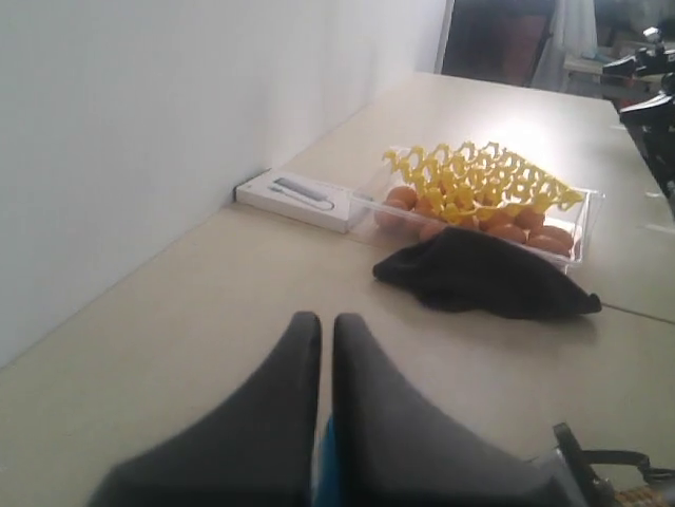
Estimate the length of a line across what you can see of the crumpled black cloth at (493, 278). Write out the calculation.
True size ≈ 25.7 cm
Endpoints: (391, 255), (600, 303)
Size in pixels = √((600 − 391)² + (303 − 255)²) = 214 px
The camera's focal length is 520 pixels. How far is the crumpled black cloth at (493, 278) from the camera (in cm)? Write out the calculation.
Depth = focal length × true size ÷ size in pixels = 520 × 25.7 ÷ 214 = 62.4 cm
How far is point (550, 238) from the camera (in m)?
0.76
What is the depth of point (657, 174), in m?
1.20
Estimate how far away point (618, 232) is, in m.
0.87
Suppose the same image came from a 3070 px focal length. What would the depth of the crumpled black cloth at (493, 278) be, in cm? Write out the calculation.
Depth = focal length × true size ÷ size in pixels = 3070 × 25.7 ÷ 214 = 368.7 cm
